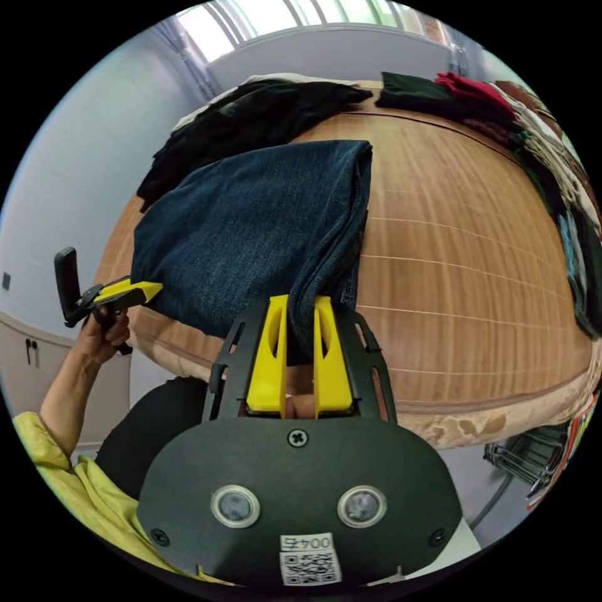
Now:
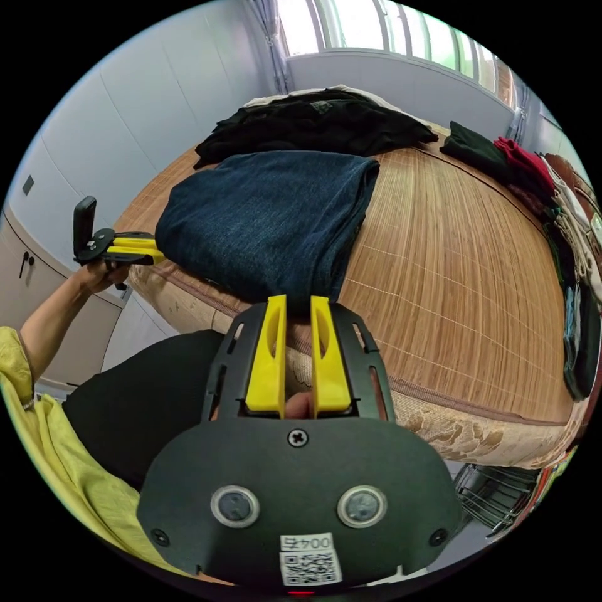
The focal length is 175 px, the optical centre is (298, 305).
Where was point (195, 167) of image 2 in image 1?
[143, 210]
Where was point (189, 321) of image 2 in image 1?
[165, 367]
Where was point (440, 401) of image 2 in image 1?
[403, 409]
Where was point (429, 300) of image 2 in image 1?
[372, 293]
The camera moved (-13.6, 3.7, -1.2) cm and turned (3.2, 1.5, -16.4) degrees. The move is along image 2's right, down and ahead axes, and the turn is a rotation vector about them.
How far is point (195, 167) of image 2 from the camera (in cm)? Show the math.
In image 1: (143, 210)
Lens distortion: too large to triangulate
Depth by eye ≈ 65.1 cm
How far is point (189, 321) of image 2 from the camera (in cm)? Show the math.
In image 1: (165, 367)
Lens distortion: too large to triangulate
Depth by eye ≈ 35.3 cm
